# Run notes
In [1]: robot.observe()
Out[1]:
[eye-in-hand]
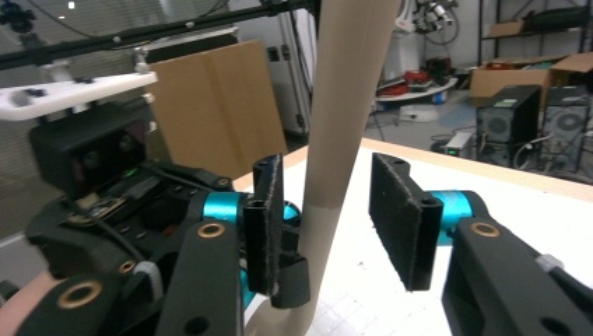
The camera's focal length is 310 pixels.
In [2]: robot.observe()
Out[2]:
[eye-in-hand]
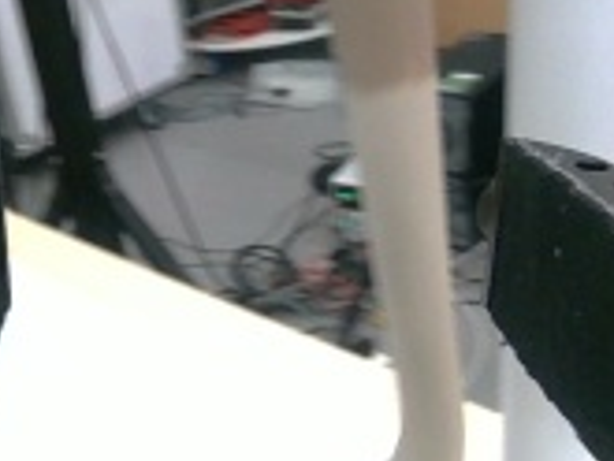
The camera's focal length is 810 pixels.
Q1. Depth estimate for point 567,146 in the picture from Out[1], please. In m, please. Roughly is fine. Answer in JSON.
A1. {"value_m": 1.4}

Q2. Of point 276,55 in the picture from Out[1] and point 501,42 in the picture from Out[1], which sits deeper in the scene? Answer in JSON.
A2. {"value": "point 501,42 in the picture from Out[1]"}

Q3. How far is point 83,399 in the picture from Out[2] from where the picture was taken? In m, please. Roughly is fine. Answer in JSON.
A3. {"value_m": 0.5}

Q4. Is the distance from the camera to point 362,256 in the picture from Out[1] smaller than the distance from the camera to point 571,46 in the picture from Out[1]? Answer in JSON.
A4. {"value": true}

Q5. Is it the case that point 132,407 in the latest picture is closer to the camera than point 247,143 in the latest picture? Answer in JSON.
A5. {"value": true}

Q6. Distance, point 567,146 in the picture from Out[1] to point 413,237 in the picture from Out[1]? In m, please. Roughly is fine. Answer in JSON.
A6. {"value_m": 1.8}

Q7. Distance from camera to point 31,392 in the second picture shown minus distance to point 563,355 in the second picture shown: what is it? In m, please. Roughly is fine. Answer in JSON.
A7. {"value_m": 0.4}

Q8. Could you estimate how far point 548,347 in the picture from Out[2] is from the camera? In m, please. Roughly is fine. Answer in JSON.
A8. {"value_m": 0.1}

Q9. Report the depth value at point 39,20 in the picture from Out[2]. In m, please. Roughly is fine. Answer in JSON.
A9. {"value_m": 1.4}

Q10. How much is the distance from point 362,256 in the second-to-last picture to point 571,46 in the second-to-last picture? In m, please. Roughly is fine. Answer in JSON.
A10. {"value_m": 3.3}

